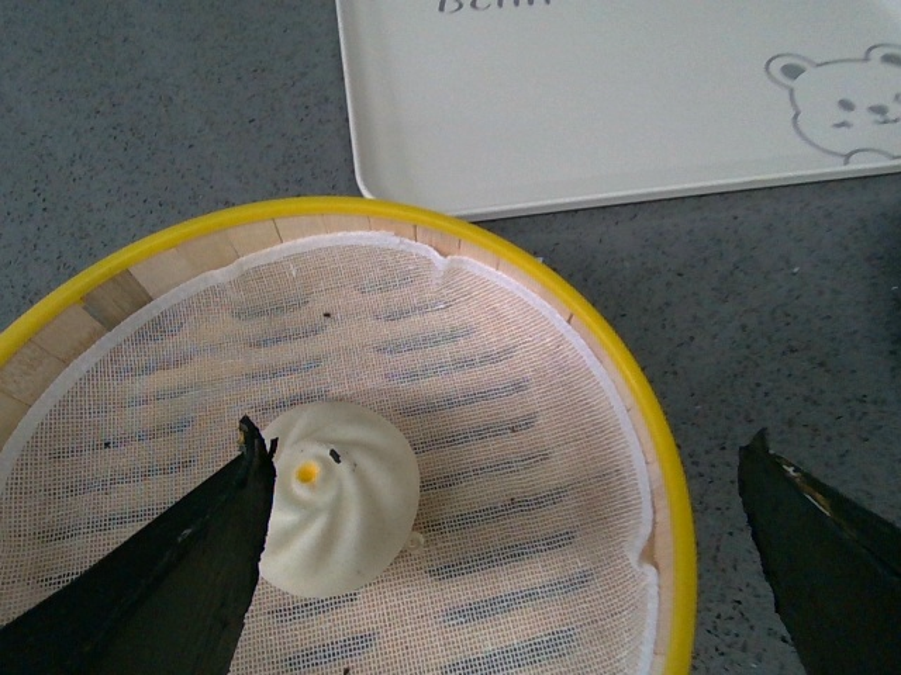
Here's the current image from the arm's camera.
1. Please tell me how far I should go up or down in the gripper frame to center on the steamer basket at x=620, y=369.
It's 2.4 cm down.
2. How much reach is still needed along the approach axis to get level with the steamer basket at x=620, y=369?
7.0 cm along the approach axis.
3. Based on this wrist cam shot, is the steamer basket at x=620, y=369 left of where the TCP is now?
No
